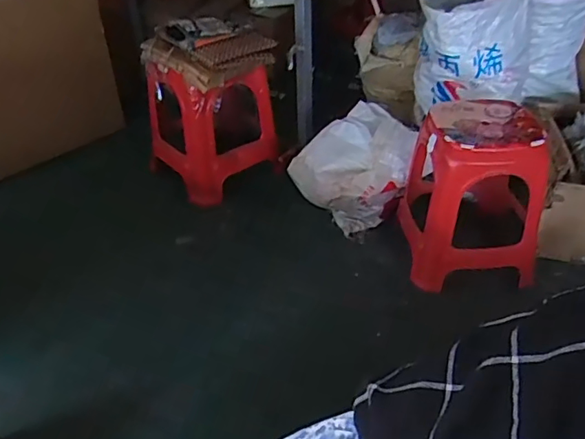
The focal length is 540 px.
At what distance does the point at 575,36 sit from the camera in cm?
204.1

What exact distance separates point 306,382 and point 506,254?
661mm

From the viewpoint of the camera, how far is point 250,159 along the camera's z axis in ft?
6.25

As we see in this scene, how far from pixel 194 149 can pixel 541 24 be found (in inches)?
50.88

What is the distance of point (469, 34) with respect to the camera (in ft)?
5.59

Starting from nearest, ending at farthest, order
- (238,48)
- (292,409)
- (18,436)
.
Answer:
1. (18,436)
2. (292,409)
3. (238,48)

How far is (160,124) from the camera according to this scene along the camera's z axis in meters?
1.91

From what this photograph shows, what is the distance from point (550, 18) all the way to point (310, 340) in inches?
56.06

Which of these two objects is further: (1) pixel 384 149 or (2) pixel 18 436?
(1) pixel 384 149

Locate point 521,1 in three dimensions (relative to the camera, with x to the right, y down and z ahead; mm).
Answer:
(749, -713, 1770)

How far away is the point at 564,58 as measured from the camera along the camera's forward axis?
2.05m

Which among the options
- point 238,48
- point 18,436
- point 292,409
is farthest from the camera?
point 238,48

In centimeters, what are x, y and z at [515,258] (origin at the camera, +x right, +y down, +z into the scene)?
(62.4, 10.9, 151.1)

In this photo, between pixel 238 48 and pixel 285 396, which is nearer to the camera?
pixel 285 396

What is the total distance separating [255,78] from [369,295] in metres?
0.79

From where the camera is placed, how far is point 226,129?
205.9cm

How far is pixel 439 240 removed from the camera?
1.52m

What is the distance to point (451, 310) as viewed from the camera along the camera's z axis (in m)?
1.50

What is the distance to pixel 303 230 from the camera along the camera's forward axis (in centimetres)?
171.3

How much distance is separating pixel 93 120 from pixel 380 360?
1452mm

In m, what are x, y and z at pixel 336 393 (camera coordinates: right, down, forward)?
(0.117, 0.458, 1.421)

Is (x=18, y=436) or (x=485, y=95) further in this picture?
(x=485, y=95)

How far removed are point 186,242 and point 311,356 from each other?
507 millimetres
